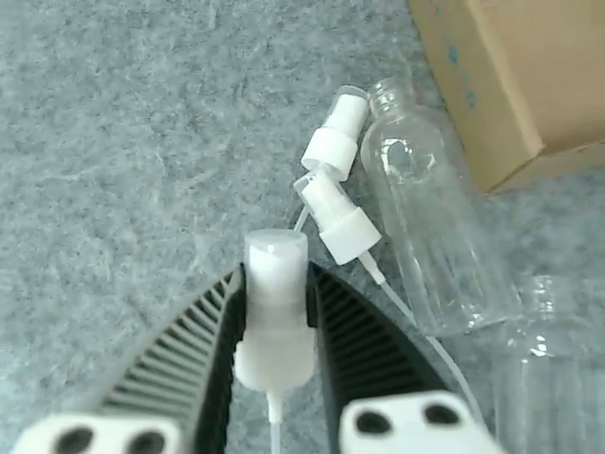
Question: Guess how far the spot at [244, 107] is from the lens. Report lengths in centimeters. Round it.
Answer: About 23 cm.

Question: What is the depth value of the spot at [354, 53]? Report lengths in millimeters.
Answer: About 235 mm.

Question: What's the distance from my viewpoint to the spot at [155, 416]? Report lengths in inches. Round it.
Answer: About 3 in.

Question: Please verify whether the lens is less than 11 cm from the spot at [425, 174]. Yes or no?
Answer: No.

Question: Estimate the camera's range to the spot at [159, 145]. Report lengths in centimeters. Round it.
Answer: About 22 cm.

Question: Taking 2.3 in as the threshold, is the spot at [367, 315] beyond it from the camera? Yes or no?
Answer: Yes.

